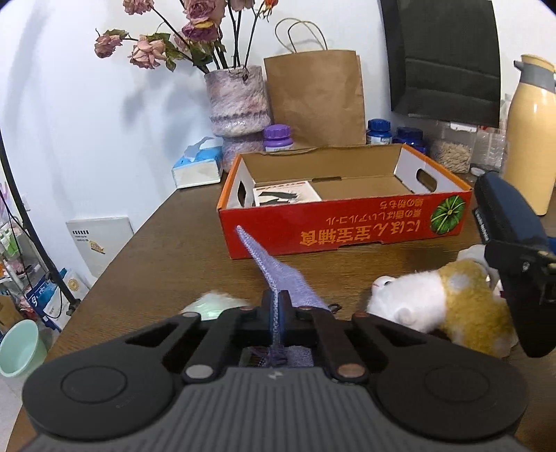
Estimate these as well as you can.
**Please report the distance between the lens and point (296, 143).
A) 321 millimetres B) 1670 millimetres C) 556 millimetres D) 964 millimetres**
C)

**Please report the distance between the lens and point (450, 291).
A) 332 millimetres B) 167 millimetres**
B)

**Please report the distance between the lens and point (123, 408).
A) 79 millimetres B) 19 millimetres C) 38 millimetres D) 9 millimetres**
C)

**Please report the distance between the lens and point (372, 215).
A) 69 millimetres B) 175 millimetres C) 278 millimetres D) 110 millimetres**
C)

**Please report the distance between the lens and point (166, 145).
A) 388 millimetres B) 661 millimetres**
B)

